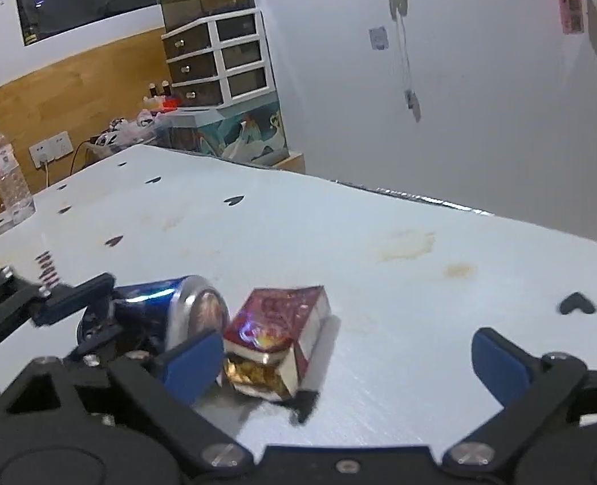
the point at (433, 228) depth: 14.5 in.
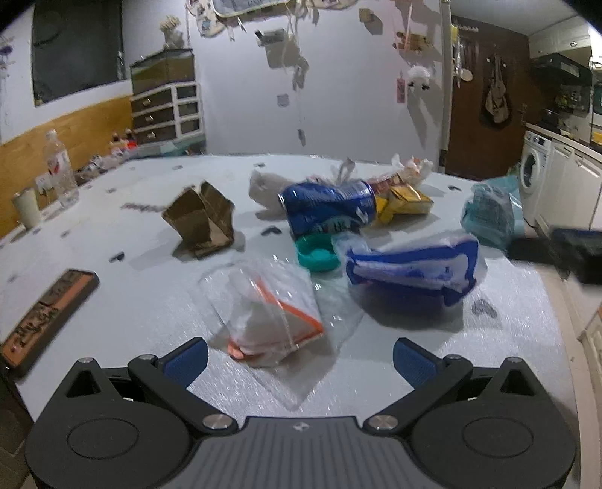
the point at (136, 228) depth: 15.4 in.
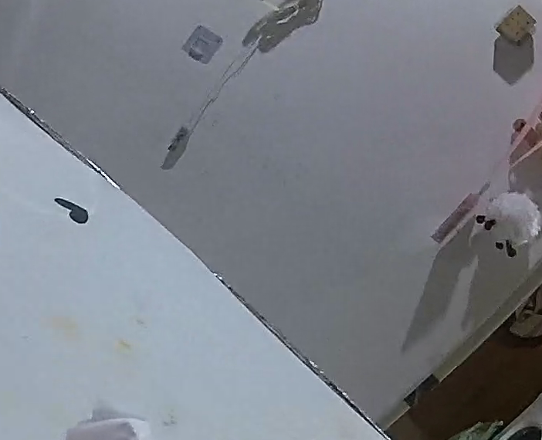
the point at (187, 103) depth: 39.0 in.
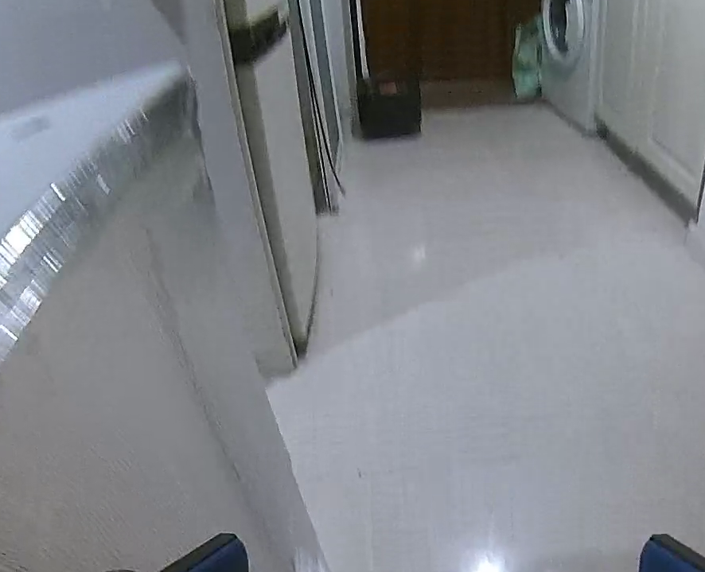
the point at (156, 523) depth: 9.8 in.
